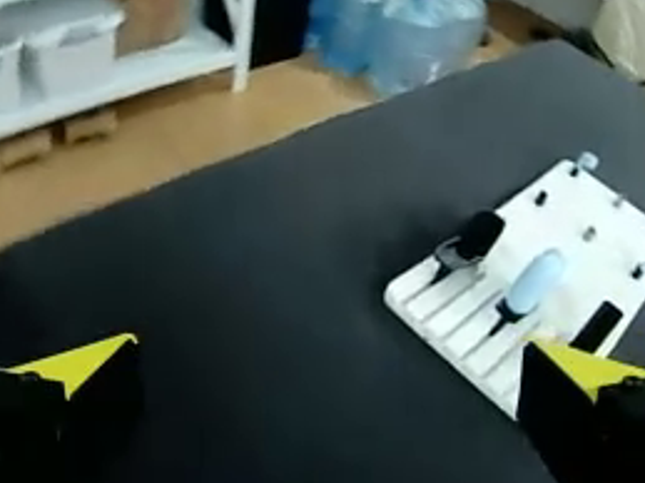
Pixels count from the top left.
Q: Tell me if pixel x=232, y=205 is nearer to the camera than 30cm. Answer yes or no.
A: no
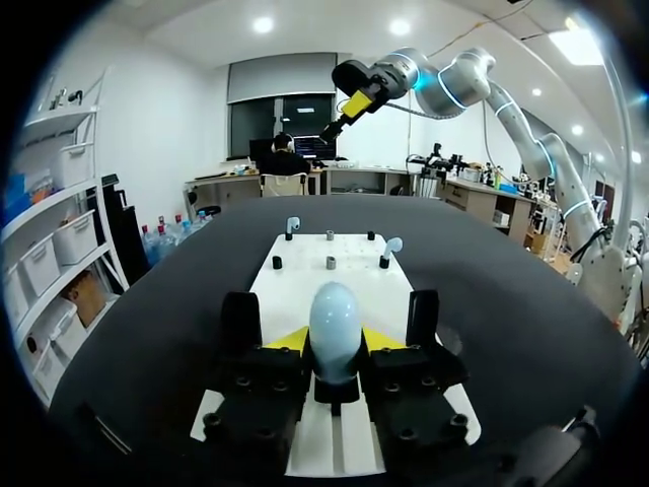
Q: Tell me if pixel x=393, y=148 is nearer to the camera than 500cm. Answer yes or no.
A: yes
